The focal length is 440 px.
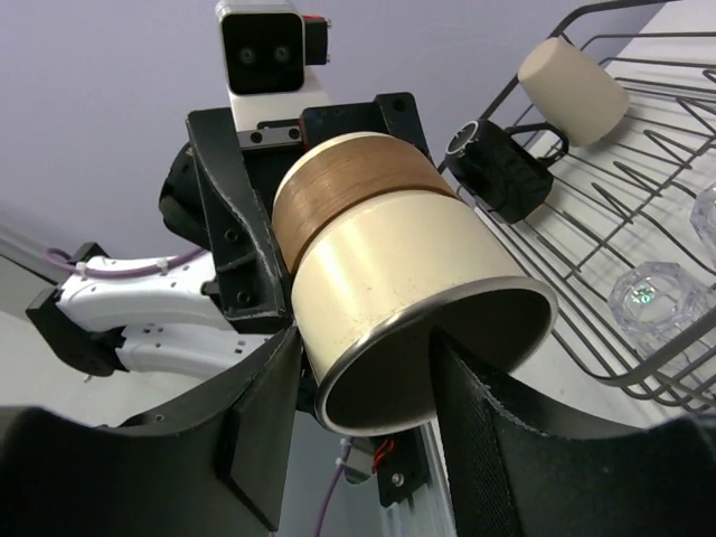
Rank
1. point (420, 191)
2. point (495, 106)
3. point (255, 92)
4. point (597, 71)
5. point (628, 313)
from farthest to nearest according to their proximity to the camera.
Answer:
point (495, 106)
point (597, 71)
point (628, 313)
point (255, 92)
point (420, 191)

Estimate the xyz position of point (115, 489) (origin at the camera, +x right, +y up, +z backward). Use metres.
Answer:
(-0.028, -0.024, -0.049)

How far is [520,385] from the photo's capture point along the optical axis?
0.09m

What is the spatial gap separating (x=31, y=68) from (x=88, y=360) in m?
0.40

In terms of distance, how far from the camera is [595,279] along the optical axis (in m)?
0.42

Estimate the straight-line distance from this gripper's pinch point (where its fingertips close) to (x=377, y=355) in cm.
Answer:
1.4

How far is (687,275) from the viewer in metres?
0.25

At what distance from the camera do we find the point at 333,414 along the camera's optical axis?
0.14 meters

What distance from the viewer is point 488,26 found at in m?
0.59

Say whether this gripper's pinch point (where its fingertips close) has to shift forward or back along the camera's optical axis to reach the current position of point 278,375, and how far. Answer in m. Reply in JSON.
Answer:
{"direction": "back", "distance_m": 0.038}

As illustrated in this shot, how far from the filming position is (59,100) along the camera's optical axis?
0.58m

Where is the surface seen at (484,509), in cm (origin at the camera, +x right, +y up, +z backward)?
(2.1, -4.2, -7.9)

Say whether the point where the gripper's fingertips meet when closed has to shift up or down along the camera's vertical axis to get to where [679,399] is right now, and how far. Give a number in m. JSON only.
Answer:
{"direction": "down", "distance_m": 0.066}

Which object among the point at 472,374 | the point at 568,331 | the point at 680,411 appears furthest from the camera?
the point at 568,331

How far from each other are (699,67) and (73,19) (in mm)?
722

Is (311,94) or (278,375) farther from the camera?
(311,94)

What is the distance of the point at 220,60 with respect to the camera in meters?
0.58

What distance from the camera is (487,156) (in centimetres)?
47.4

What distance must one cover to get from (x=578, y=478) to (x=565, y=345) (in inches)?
15.42

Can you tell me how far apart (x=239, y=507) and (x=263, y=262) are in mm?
87

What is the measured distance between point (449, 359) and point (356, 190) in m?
0.06

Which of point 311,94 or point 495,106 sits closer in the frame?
point 311,94

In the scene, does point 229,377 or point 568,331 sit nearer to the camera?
point 229,377

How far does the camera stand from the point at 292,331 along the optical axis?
0.14m

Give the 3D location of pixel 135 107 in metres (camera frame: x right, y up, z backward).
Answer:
(-0.318, 0.230, -0.599)

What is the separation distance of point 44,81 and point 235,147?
559 millimetres

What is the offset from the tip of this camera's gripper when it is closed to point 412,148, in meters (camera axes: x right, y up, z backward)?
(0.017, 0.062, -0.004)
